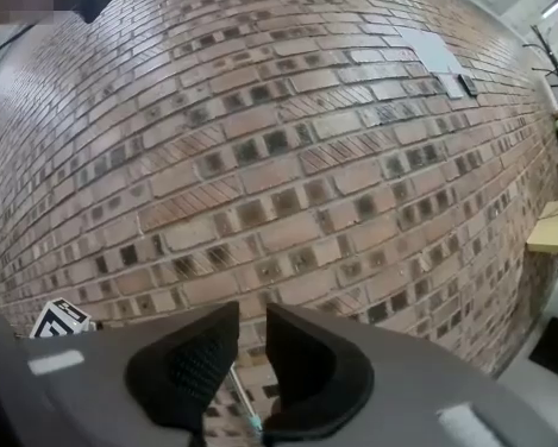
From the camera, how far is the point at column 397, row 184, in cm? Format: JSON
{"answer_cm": 36.9}

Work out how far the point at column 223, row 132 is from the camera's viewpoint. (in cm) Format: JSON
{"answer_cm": 33.8}

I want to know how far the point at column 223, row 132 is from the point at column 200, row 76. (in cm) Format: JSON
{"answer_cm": 17.8}

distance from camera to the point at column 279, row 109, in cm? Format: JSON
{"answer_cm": 34.7}

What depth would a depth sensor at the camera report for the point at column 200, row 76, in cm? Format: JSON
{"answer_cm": 33.0}

